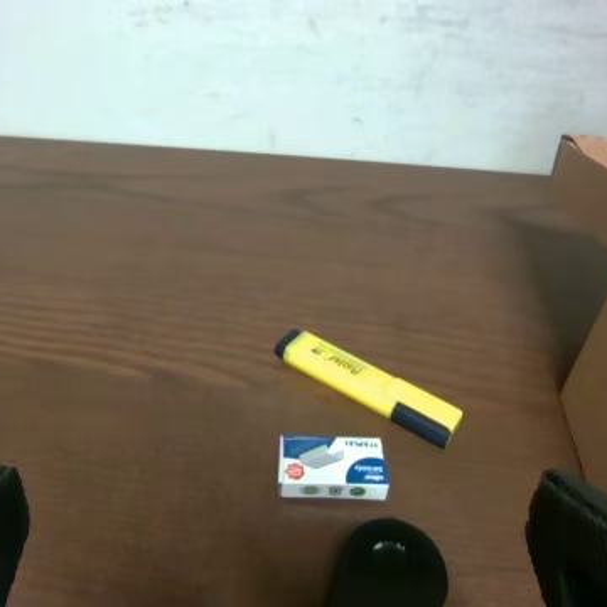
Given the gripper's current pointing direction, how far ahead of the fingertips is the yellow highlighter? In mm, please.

180 millimeters forward.

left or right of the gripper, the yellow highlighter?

The answer is right.

